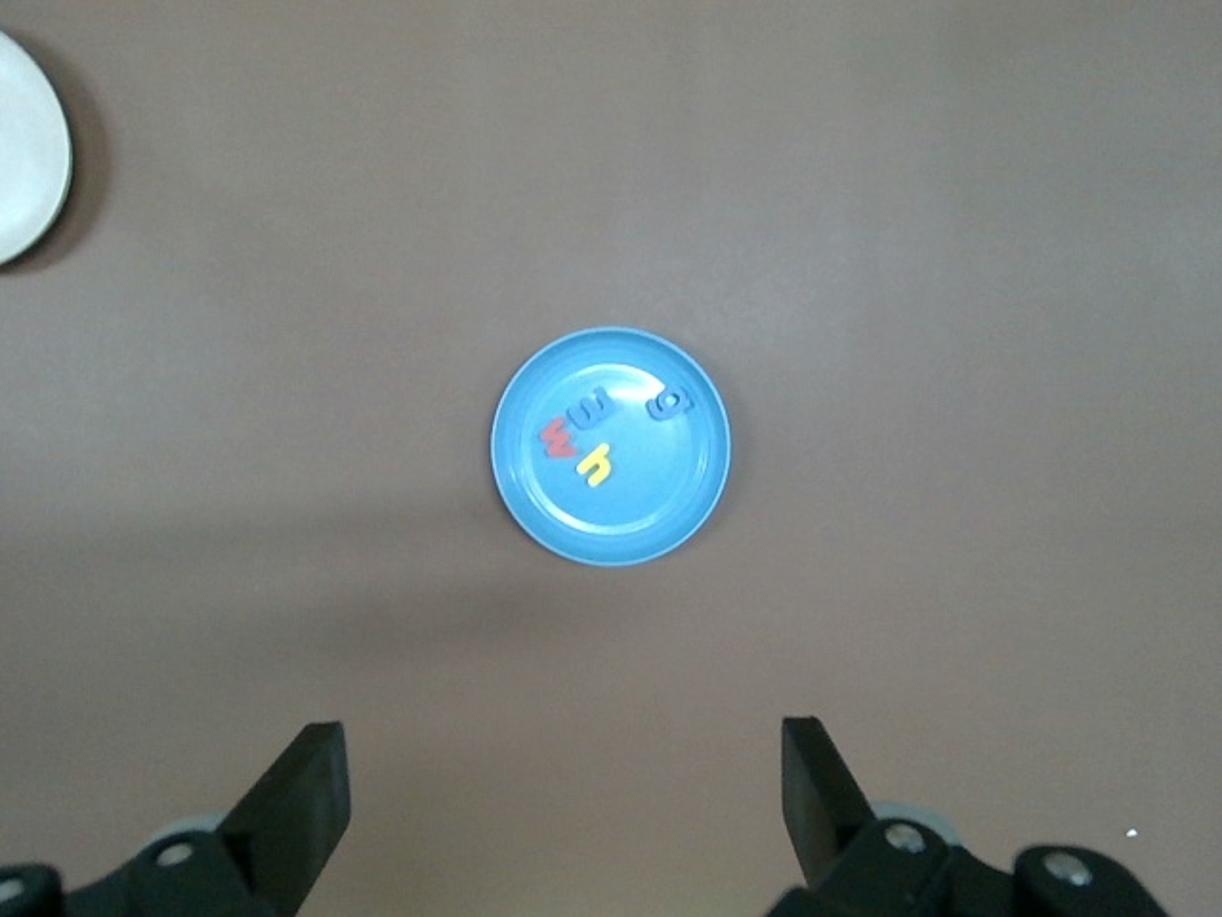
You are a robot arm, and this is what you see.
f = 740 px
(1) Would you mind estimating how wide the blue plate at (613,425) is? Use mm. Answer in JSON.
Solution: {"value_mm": 197}
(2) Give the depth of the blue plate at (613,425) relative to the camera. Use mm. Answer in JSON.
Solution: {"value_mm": 625}
